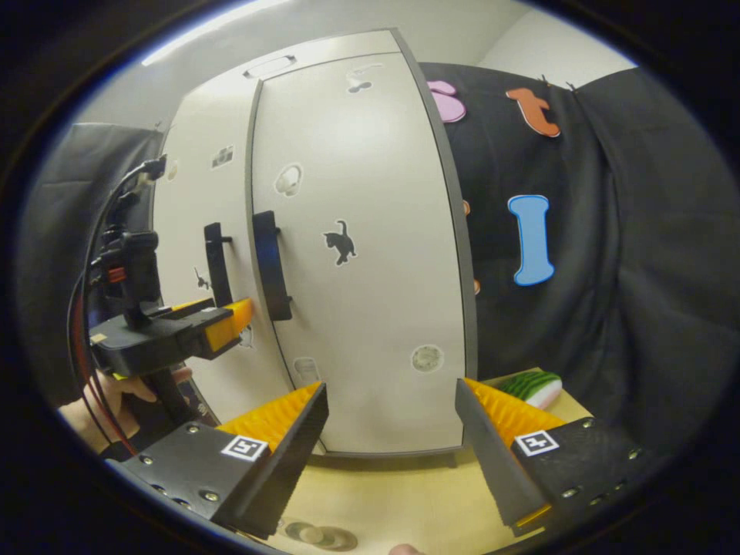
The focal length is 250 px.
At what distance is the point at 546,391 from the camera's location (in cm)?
42.3

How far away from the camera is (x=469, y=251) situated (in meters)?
0.267

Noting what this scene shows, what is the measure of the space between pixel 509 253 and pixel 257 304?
63.5cm

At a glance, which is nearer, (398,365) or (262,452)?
(262,452)

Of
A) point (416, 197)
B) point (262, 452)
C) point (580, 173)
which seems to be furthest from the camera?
point (580, 173)

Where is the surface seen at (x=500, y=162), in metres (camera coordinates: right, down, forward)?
(0.368, -0.382, 0.565)

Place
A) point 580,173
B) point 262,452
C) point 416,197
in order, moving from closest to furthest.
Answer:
1. point 262,452
2. point 416,197
3. point 580,173

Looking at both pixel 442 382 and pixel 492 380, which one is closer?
pixel 442 382

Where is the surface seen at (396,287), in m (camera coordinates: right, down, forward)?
(0.031, 0.013, 0.286)

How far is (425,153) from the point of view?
25.9 cm

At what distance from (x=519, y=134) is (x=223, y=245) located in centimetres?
83.1

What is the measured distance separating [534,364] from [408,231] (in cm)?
76.5

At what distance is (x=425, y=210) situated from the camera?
0.269 m

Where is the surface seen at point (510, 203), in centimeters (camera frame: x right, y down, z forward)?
(39.2, -24.0, 58.5)

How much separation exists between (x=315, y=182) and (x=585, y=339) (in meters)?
0.999

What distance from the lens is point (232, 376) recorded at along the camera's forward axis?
0.321 metres

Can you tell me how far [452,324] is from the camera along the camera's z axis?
0.283 m

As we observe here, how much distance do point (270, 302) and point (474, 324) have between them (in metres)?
0.248

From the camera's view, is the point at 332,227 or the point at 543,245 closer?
the point at 332,227

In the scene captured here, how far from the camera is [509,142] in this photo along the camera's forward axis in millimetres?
546

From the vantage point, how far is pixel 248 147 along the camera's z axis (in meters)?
0.280

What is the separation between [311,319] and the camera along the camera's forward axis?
0.307 m

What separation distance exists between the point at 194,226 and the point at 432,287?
0.354 m
